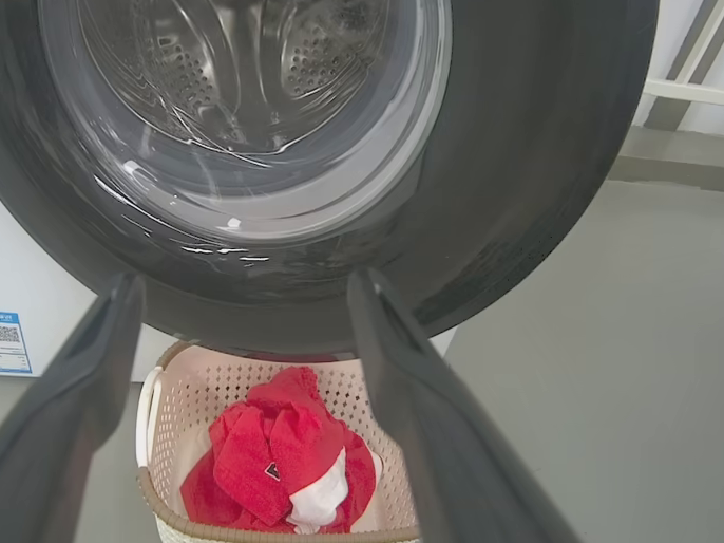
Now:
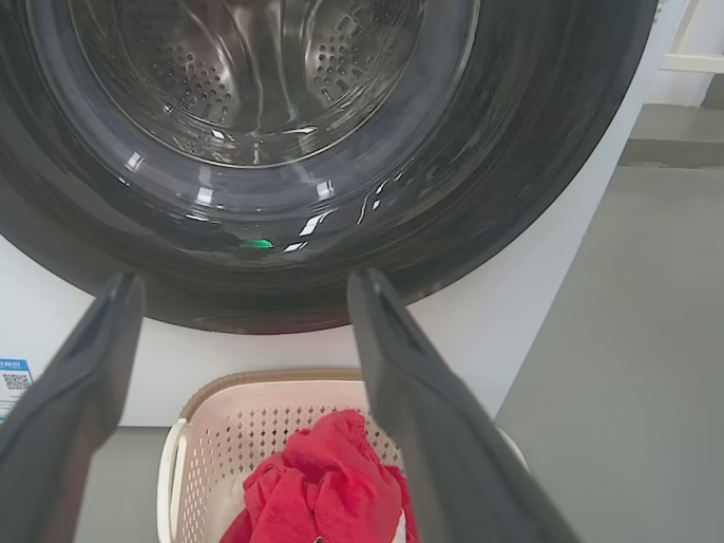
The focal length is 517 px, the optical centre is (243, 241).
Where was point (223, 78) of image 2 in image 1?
[205, 71]
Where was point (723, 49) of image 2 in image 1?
[666, 74]
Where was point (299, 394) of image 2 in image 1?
hidden
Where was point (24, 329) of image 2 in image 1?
[18, 285]
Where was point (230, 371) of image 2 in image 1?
hidden
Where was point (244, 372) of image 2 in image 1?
hidden
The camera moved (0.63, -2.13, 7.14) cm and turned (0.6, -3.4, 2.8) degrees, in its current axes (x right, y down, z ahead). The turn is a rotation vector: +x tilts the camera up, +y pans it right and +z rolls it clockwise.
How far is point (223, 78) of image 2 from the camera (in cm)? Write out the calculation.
Match in image 1: (205, 71)
Lens distortion: small
Without the rotation = (205, 71) rotated by (-0.6, 3.4, -2.8) degrees = (228, 79)
Shift in x = 228 − 223 = 5 px, too small to triangulate
Depth ≈ 42.1 cm
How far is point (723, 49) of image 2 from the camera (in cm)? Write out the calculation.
Match in image 1: (666, 74)
Lens distortion: too large to triangulate
Depth ≈ 129.1 cm
